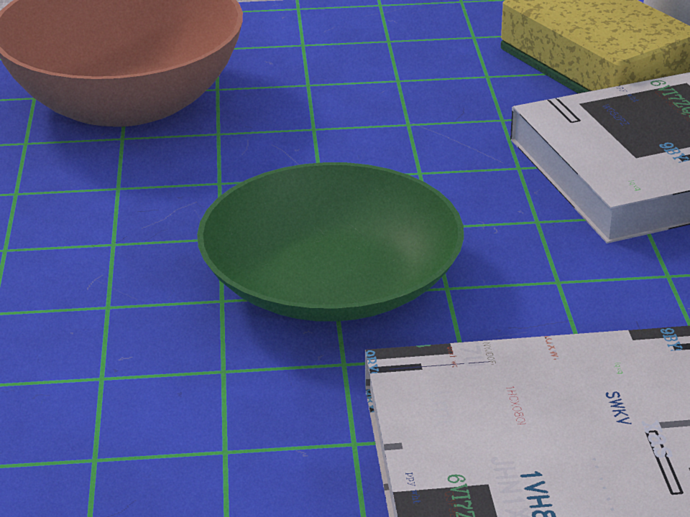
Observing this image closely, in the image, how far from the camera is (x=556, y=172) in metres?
0.835

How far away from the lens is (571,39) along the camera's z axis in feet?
3.001

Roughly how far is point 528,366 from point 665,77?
0.977 ft

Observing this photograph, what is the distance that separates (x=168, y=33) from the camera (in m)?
0.957

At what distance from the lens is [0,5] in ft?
9.037

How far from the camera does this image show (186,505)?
629 millimetres

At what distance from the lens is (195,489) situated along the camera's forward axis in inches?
25.09

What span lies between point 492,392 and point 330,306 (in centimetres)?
9.1

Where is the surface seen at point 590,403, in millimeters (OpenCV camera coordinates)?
(106, 63, 645)

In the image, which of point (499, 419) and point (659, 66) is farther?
point (659, 66)

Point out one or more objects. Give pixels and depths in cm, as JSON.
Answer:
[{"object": "bowl", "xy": [117, 52], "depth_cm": 95.8}]

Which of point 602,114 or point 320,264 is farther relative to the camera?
point 602,114

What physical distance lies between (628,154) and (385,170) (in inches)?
5.38

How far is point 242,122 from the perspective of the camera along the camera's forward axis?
90.2 centimetres

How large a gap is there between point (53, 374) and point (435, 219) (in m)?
0.210

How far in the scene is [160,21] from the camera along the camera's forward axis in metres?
0.959

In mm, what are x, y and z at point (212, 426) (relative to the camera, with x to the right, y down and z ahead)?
(-59, 75, 671)

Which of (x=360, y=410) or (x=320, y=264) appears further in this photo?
(x=320, y=264)
